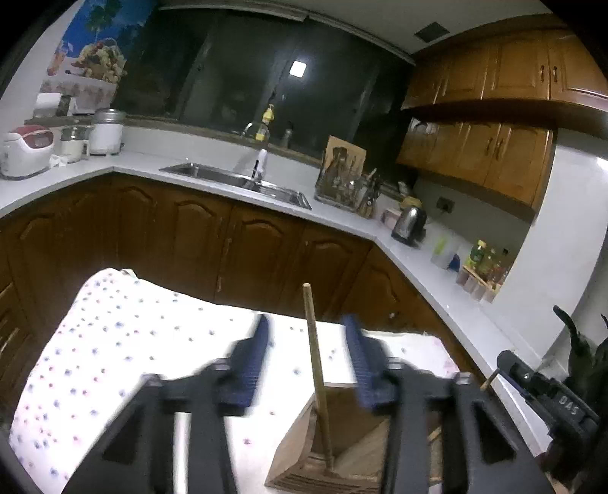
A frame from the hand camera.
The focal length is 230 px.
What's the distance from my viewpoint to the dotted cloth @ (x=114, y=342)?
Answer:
21.4 cm
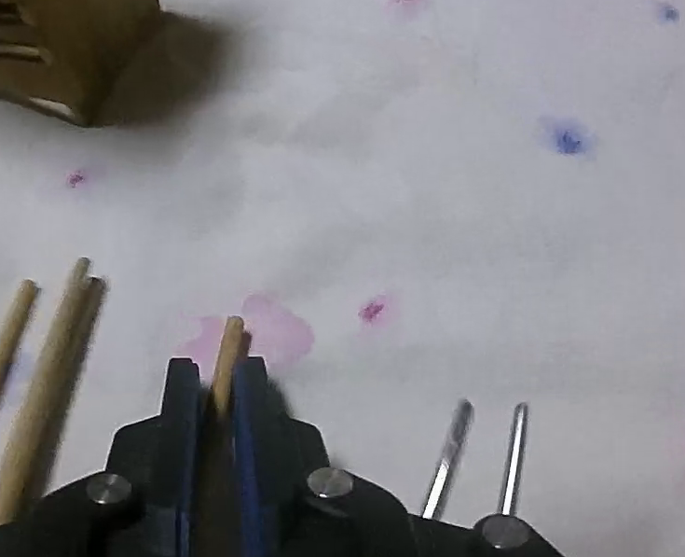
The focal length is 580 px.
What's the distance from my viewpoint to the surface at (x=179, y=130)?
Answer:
16.2 cm
